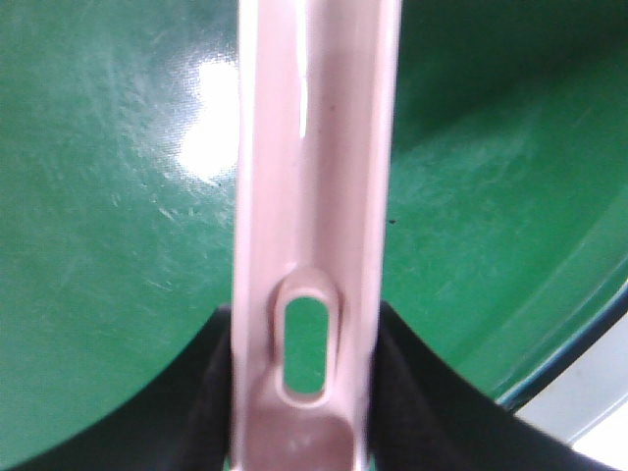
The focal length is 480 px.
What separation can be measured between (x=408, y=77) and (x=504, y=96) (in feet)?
0.117

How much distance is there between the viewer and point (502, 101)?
17.8cm

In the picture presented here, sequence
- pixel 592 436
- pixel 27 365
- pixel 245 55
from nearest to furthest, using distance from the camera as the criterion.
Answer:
pixel 245 55, pixel 592 436, pixel 27 365

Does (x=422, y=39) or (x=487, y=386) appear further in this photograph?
(x=487, y=386)

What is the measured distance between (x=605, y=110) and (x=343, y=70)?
0.383ft

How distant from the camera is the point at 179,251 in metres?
0.227

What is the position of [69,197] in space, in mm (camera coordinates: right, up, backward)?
(-104, 8, -219)

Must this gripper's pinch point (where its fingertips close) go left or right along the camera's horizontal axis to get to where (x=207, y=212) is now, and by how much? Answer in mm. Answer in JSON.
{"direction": "left", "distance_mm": 42}

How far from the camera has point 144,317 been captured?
25.0 centimetres

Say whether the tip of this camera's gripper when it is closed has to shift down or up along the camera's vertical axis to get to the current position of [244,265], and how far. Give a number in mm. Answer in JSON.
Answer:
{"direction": "up", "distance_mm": 19}

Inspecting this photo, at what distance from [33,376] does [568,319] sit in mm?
288

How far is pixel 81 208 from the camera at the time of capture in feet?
0.726

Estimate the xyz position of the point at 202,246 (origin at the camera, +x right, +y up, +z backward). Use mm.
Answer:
(-46, -14, -224)

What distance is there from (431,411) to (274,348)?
0.030m

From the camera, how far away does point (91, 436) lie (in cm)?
6.7

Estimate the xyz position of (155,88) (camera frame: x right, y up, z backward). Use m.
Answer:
(-0.057, 0.050, -0.189)

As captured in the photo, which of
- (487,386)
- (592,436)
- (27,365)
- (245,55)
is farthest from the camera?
(27,365)

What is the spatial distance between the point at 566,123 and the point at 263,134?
12.8 centimetres

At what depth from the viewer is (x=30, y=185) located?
218 millimetres

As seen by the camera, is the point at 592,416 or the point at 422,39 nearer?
the point at 422,39

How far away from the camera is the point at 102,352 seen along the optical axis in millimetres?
267

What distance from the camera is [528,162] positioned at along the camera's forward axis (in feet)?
0.617

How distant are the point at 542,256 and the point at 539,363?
6.5 centimetres

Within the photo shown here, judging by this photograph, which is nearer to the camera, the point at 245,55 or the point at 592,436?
the point at 245,55

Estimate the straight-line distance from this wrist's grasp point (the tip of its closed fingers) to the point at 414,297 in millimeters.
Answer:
119

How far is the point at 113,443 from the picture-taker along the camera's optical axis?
0.214ft

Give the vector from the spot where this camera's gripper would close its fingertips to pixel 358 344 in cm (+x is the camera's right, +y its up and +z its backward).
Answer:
(1.2, 0.3, 2.0)
